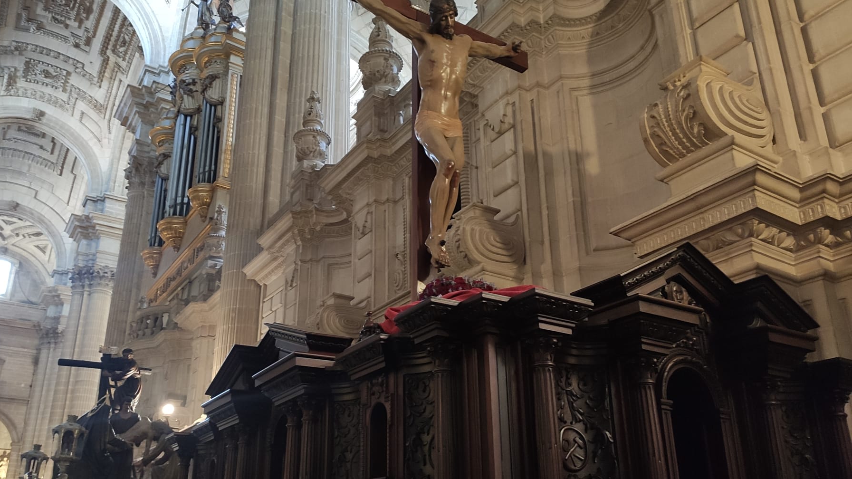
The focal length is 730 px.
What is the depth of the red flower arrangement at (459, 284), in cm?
305.5
